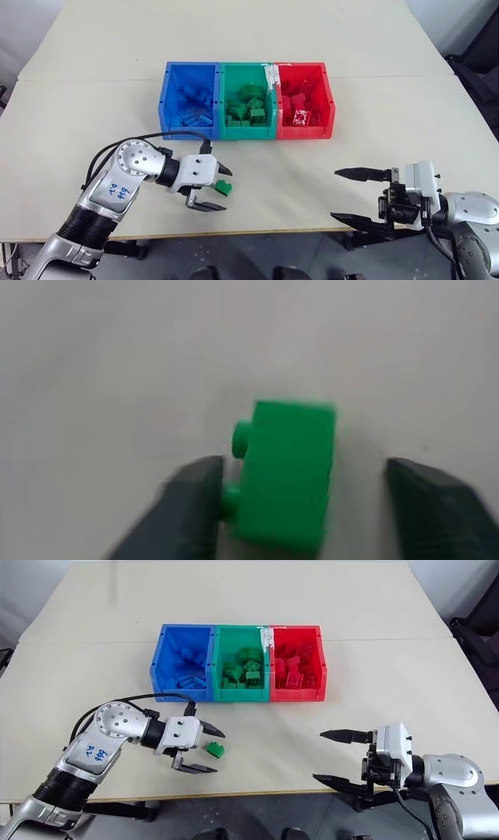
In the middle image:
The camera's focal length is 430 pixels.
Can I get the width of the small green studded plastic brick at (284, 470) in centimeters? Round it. 2 centimeters
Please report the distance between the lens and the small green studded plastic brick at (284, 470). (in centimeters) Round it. 10 centimeters
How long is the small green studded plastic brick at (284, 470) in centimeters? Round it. 3 centimeters
